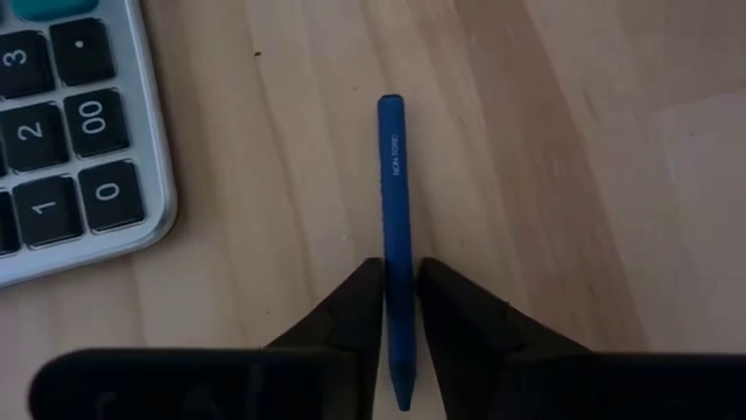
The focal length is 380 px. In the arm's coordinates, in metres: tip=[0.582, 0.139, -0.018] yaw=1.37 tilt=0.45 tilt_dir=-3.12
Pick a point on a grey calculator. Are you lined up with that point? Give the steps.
Grey calculator: pixel (70, 128)
Spot straight below the gripper: (410, 279)
Gap right in the image ≈ -0.083 m
Gap up in the image ≈ 0.038 m
Image right, in the arm's axes = (cos(yaw), sin(yaw)) = (cos(1.37), sin(1.37)) = (0.199, 0.980)
Image up, in the arm's axes = (-sin(yaw), cos(yaw)) = (-0.980, 0.199)
Move = gap right * image right + gap up * image up = -0.083 * (0.199, 0.980) + 0.038 * (-0.980, 0.199) = (-0.054, -0.074) m
Target = tip + move = (0.582, 0.139) + (-0.054, -0.074) = (0.528, 0.065) m
Length of the move = sqrt((-0.054)^2 + (-0.074)^2) = 0.092 m
Lined up (within 0.02 m)? 0.092 >= 0.02, so no
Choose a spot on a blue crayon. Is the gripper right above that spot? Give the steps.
Blue crayon: pixel (394, 210)
Spot straight below the gripper: (410, 279)
Gap right in the image ≈ -0.004 m
Gap up in the image ≈ 0.018 m
Image right, in the arm's axes = (cos(yaw), sin(yaw)) = (cos(1.37), sin(1.37)) = (0.199, 0.980)
Image up, in the arm's axes = (-sin(yaw), cos(yaw)) = (-0.980, 0.199)
Move = gap right * image right + gap up * image up = -0.004 * (0.199, 0.980) + 0.018 * (-0.980, 0.199) = (-0.018, 0.000) m
Target = tip + move = (0.582, 0.139) + (-0.018, 0.000) = (0.564, 0.139) m
Length of the move = sqrt((-0.018)^2 + 0.000^2) = 0.018 m
Lined up (within 0.02 m)? 0.018 < 0.02, so yes
